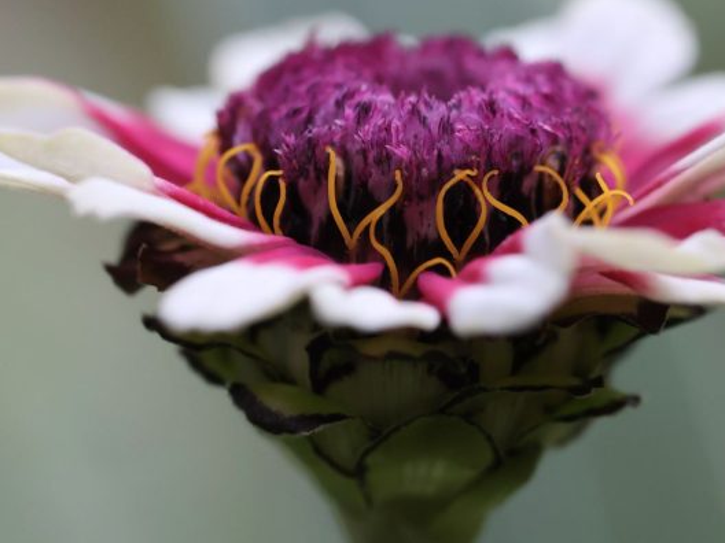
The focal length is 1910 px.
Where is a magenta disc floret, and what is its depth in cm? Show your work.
Pixel: (413, 133)
Endpoints: (219, 133), (608, 133)
Apparent span = 608 - 219 = 389 px
True span: about 2.0 cm
Distance from the camera = focal length * true span / apparent span = 1910 * 2.0 / 389 = 9.8 cm
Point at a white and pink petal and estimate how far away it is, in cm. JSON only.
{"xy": [61, 115], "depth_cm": 11.1}
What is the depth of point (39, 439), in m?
0.130
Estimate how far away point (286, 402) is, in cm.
9.3
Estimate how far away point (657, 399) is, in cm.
13.5
